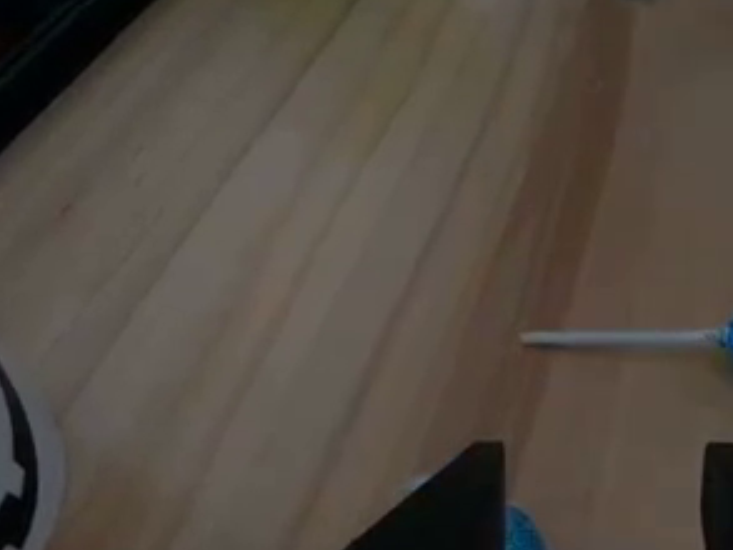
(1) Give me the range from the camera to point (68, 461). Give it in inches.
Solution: 9.6in.
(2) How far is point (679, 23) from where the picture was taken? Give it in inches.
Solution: 11.9in.
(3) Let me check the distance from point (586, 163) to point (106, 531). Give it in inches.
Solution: 6.9in.
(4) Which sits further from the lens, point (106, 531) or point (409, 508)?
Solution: Point (106, 531).
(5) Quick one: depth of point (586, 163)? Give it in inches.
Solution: 10.3in.
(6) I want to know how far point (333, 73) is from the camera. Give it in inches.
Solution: 14.1in.
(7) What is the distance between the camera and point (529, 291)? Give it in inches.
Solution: 9.0in.
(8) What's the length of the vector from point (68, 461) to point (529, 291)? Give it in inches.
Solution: 5.4in.
